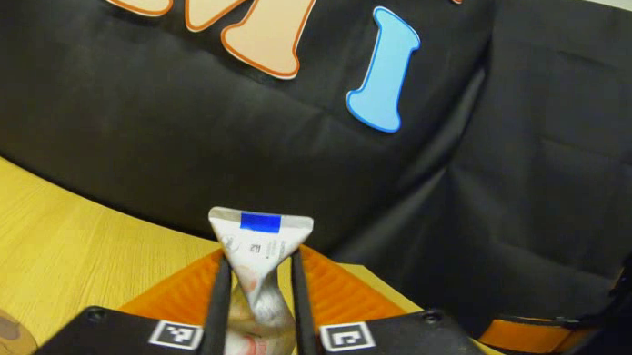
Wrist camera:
depth of the point at column 401, row 251 (centimetres) ... 76.9
the point at column 59, row 260 range from camera (centimetres) ... 21.3
the point at column 217, row 32 depth (centimetres) ... 36.8
the point at column 75, row 254 compared to the point at column 62, row 277, nearer ... point at column 62, row 277
depth reading for the point at column 390, row 262 (centimetres) ... 76.6
the point at column 427, row 2 depth (centimetres) ... 56.1
